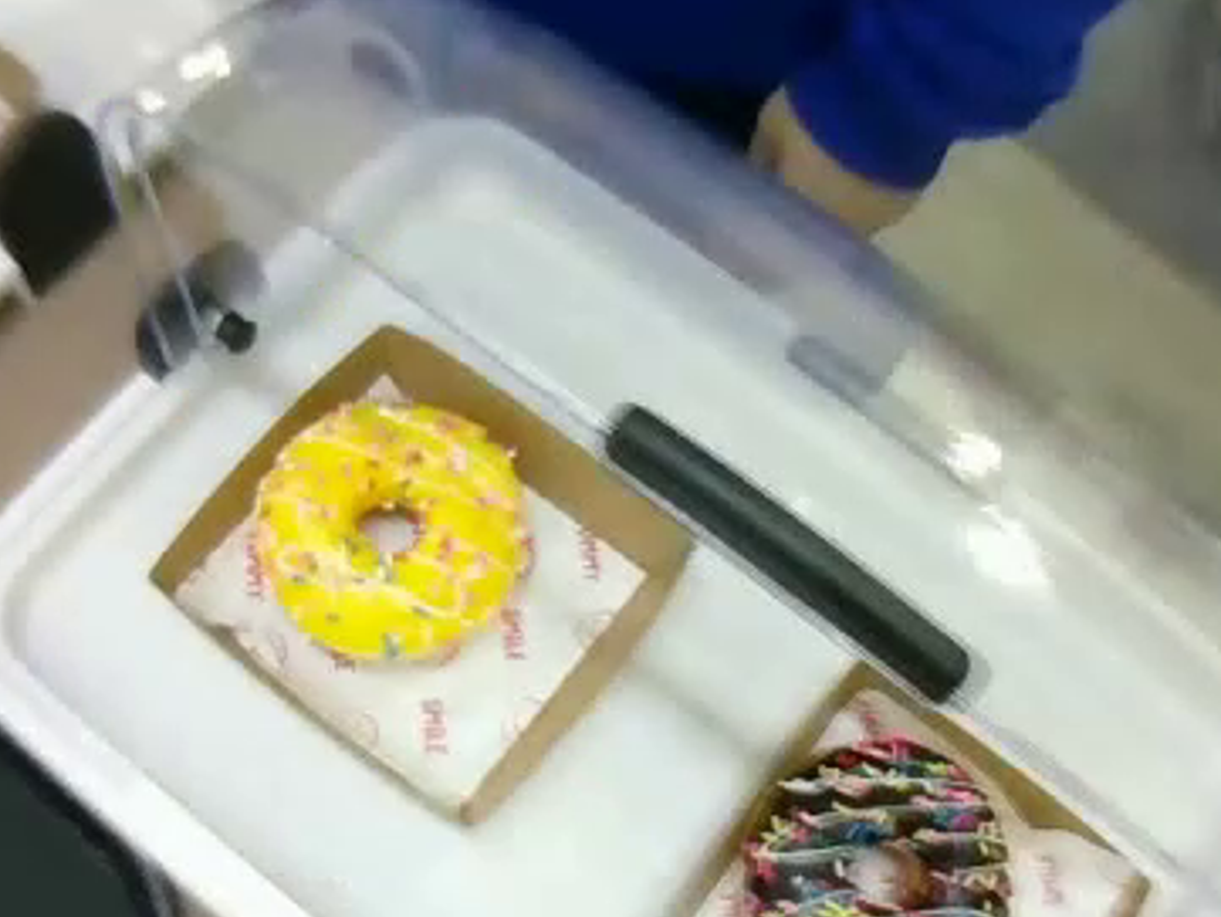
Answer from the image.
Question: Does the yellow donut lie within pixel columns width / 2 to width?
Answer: no

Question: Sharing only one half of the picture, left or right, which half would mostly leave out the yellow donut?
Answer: right

